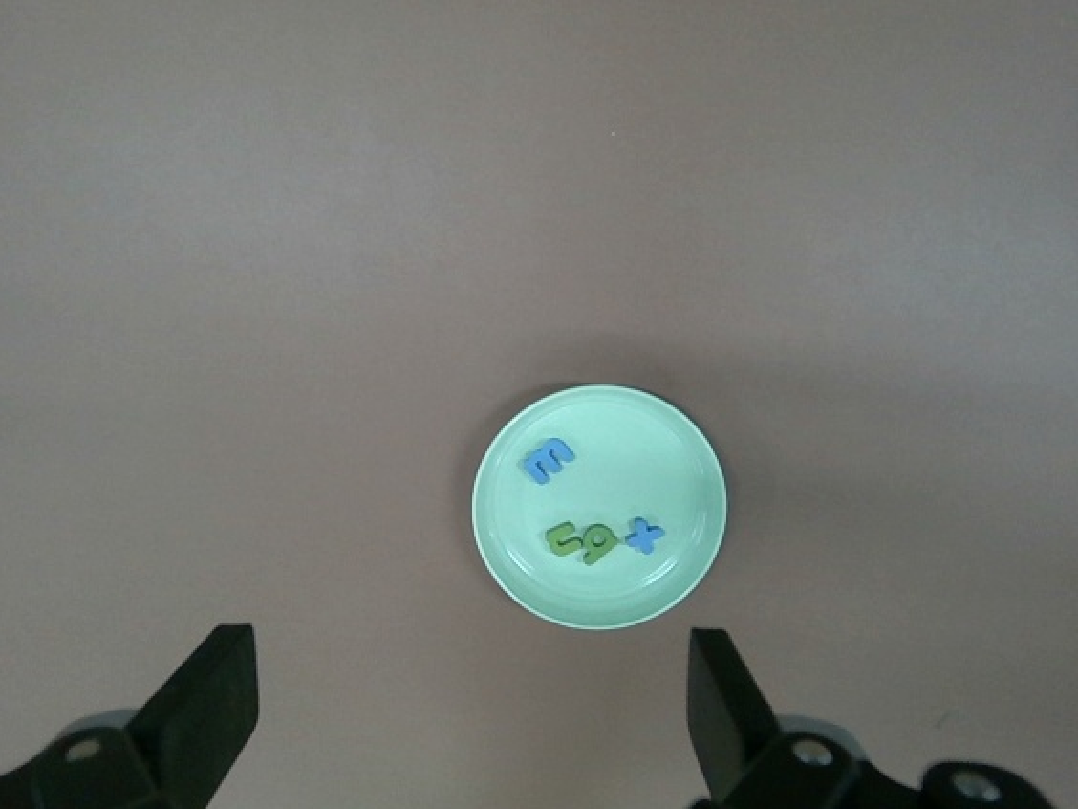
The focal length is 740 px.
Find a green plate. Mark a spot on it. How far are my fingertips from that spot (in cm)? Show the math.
Where the fingertips would meet: pixel (471, 671), depth ≈ 16.4 cm
Green plate: pixel (599, 486), depth ≈ 60.2 cm
Forward = object depth - fingertip depth = 60.2 - 16.4 = 43.8 cm
Right of the fingertips ≈ 7.6 cm
Down from the fingertips ≈ 1.6 cm
Distance = sqrt(forward^2 + right^2 + down^2) = sqrt(43.8^2 + 7.6^2 + 1.6^2) = 44.5 cm
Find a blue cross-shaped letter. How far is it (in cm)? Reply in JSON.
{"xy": [646, 534], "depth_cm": 60.1}
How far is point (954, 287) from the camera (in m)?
0.583
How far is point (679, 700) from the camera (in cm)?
63.6
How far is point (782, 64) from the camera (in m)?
0.558
